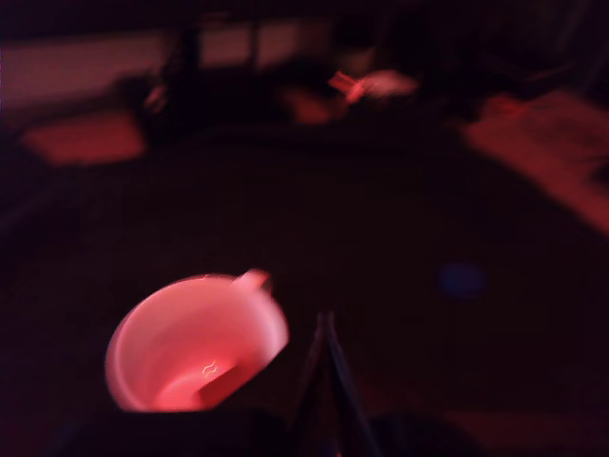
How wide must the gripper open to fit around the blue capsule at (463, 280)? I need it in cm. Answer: 4.0
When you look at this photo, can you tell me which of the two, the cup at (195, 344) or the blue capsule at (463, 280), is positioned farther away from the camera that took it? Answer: blue capsule
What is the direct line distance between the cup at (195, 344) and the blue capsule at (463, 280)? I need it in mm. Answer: 220
